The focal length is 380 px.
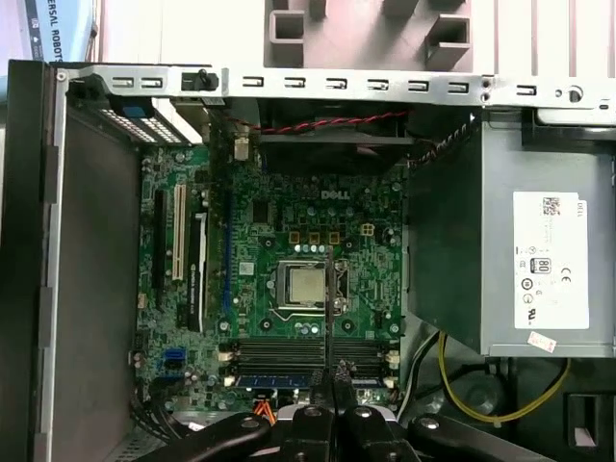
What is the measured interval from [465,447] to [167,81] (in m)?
0.20

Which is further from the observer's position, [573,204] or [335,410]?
[573,204]

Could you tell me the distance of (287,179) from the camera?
0.36 metres

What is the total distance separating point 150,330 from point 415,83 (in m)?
0.30

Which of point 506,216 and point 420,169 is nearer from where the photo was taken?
point 506,216

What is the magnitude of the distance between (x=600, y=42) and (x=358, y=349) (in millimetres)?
389

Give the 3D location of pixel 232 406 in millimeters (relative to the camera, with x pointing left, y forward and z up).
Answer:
(68, 348, -156)

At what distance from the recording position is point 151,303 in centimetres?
34.9

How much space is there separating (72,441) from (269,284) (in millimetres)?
184

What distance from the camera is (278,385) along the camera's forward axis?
1.085 feet

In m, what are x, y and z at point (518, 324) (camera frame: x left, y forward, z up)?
(-0.120, 0.214, -0.050)

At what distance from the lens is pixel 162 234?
0.35 meters

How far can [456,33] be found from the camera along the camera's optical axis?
1.144 ft

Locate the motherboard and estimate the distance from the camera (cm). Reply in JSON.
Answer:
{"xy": [288, 231], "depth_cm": 35.6}

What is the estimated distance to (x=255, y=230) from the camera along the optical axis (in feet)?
1.17

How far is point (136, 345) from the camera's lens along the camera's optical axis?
0.34 m

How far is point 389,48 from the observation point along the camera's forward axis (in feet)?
1.22
